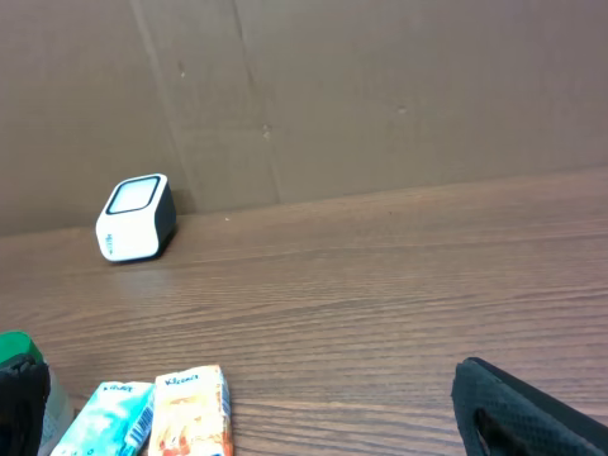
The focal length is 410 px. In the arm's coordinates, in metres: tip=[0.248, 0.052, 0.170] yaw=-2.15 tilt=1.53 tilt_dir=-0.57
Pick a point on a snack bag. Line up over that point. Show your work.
Snack bag: at (193, 409)
Where the gripper would land: below the image
Gap right in the image ≈ -0.083 m
Gap up in the image ≈ 0.129 m
Image right, in the arm's axes = (cos(yaw), sin(yaw)) = (cos(-2.15), sin(-2.15)) = (-0.547, -0.837)
Image up, in the arm's axes = (-sin(yaw), cos(yaw)) = (0.837, -0.547)
Move = gap right × image right + gap up × image up = -0.083 × (-0.547, -0.837) + 0.129 × (0.837, -0.547) = (0.153, -0.001) m
Target = tip + move = (0.248, 0.052) + (0.153, -0.001) = (0.401, 0.051) m
Distance to move = √(0.153² + (-0.001)²) = 0.153 m
Lined up before moving (within 0.02 m)? 0.153 ≥ 0.02, so no
